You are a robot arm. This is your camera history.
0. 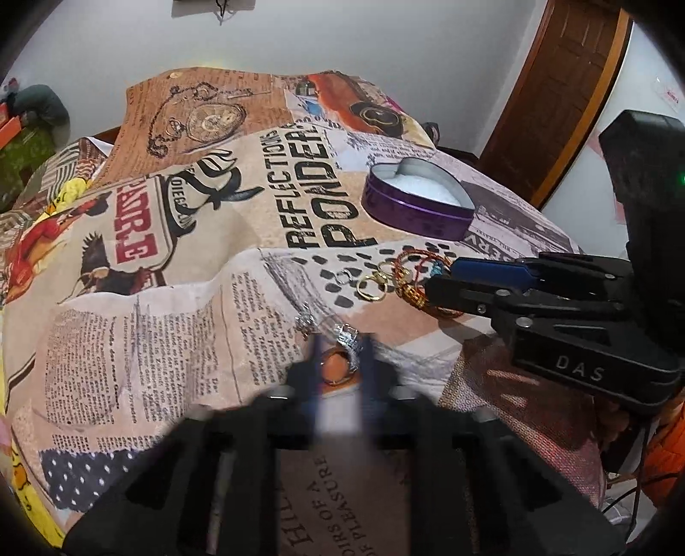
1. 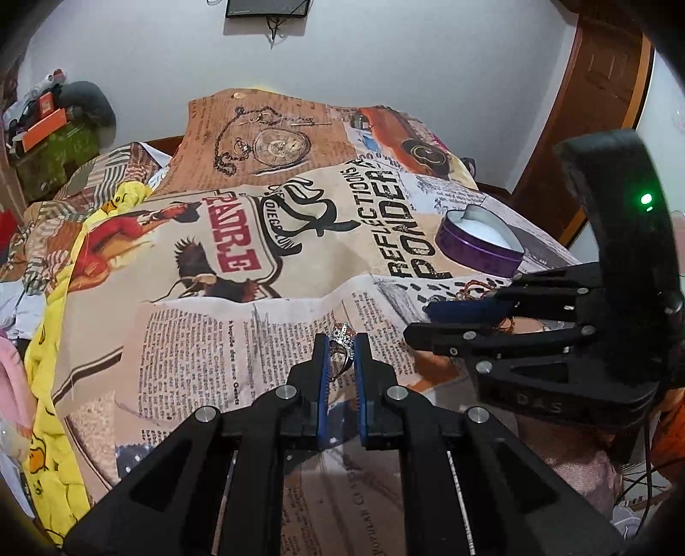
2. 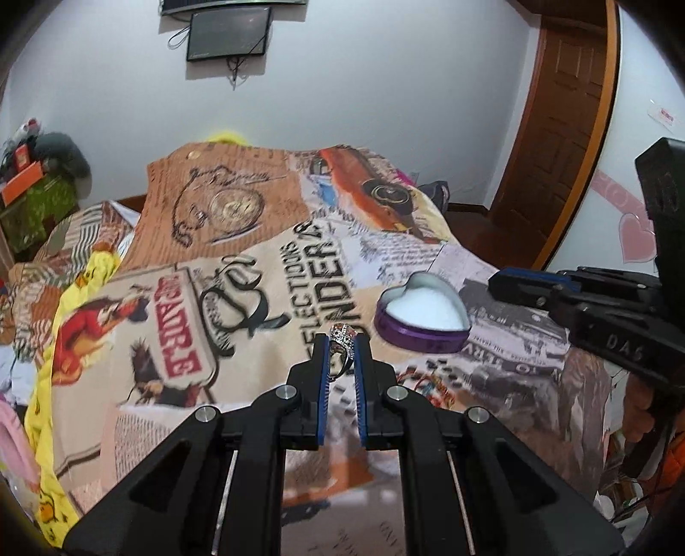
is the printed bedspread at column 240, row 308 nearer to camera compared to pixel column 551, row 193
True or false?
true
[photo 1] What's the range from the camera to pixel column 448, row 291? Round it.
22 cm
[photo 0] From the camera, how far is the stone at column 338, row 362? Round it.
12 cm
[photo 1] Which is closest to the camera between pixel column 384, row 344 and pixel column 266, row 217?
pixel column 384, row 344
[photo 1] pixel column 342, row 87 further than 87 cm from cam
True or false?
true
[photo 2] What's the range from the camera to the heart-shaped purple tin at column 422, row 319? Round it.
25 cm
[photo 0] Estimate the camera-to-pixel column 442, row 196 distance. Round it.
22 cm
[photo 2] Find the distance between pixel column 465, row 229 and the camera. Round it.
183 cm
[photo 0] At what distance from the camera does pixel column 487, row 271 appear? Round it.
14 cm
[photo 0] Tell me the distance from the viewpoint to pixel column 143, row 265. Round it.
16 cm
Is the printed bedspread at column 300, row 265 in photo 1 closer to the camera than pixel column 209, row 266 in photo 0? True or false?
false
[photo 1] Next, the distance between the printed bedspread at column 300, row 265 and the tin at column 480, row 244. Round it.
17 cm
